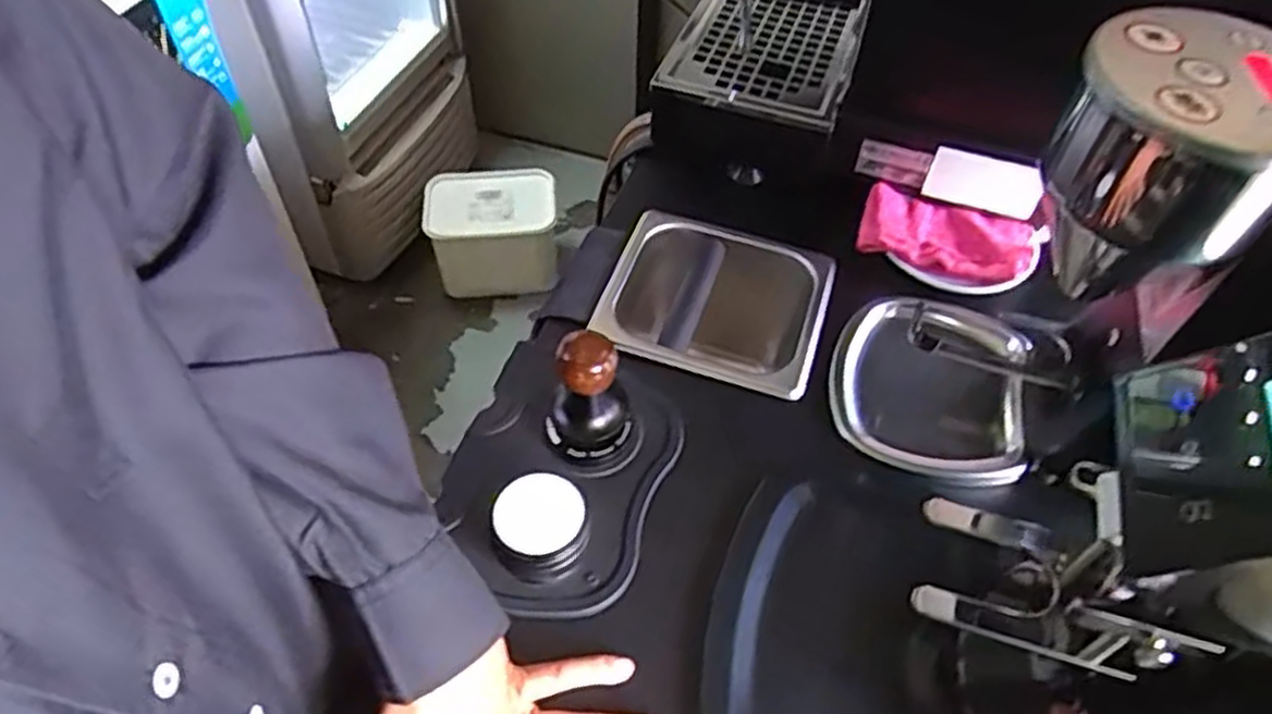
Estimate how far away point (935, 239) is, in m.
0.680
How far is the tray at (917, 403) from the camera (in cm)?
66.4
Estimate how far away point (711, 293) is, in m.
0.657
